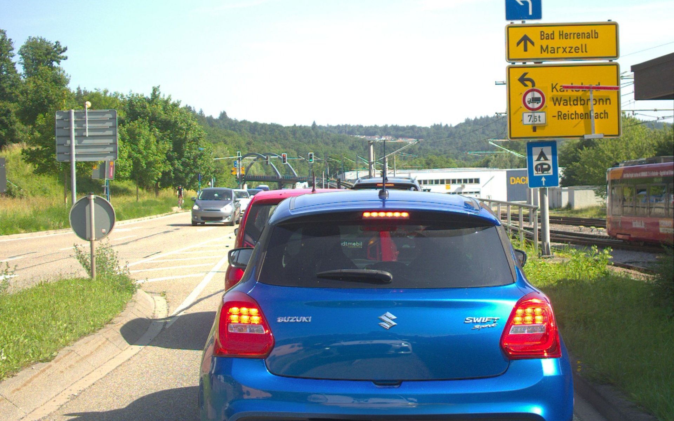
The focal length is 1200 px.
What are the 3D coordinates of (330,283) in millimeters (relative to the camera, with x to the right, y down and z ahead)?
(-21, 357, 5583)

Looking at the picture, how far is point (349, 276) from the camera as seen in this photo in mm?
6603

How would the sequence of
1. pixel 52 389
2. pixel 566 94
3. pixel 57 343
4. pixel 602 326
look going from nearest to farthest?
1. pixel 52 389
2. pixel 57 343
3. pixel 602 326
4. pixel 566 94

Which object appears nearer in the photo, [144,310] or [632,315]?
[632,315]

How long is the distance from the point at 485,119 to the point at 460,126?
0.42 m

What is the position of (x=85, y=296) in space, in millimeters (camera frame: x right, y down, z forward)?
(-2691, 971, 12983)

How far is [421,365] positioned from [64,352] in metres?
5.28

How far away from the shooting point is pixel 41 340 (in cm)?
1018

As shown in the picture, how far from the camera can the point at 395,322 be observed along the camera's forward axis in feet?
17.2

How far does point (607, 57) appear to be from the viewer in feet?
62.6

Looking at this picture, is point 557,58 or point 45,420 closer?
point 45,420

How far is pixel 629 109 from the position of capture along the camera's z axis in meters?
19.1

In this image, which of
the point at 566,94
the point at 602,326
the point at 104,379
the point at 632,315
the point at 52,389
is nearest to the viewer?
the point at 52,389

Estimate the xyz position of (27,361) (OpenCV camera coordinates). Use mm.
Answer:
(-2334, 1168, 9123)

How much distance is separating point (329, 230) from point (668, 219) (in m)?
42.2

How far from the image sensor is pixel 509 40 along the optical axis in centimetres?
1922

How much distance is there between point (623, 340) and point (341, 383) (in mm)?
5795

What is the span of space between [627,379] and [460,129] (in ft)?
37.4

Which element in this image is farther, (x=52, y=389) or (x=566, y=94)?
(x=566, y=94)

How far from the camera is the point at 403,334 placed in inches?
207

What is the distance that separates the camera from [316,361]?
17.2 feet

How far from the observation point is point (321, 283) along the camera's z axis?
5.58 meters

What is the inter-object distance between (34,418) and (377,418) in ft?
11.4
